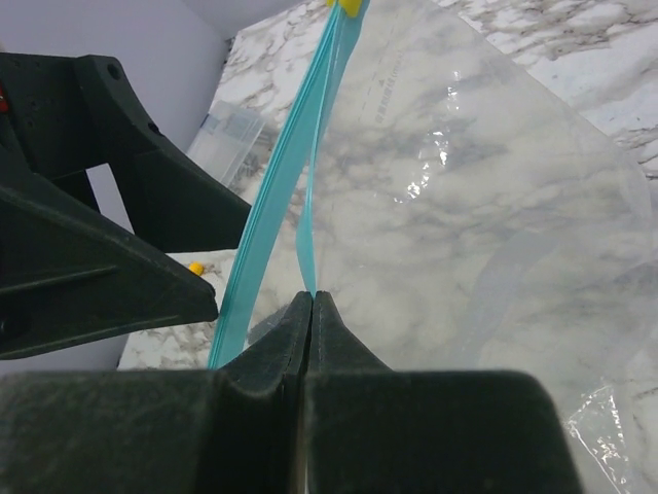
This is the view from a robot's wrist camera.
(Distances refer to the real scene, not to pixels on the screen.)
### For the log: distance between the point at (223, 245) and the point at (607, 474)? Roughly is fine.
Around 0.28 m, point to point.

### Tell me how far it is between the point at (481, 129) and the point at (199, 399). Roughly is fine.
Best guess: 0.42 m.

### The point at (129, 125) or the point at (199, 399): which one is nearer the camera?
The point at (199, 399) is closer to the camera.

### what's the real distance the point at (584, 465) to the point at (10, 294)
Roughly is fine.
roughly 0.34 m

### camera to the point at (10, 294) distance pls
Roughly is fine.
Approximately 0.13 m.

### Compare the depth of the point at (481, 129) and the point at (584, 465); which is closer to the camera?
Looks like the point at (584, 465).

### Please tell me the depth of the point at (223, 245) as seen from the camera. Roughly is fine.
Approximately 0.20 m.

